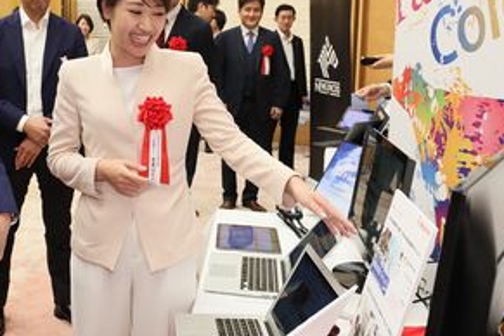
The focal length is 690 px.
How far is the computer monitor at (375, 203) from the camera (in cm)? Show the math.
Edges: (390, 142), (367, 261)
Actual size ≈ 32.5 cm
Size in pixels = √((390 - 367)² + (261 - 142)²) = 121 px
Distance from the camera = focal length × actual size / size in pixels = 690 × 32.5 / 121 = 185.3 cm
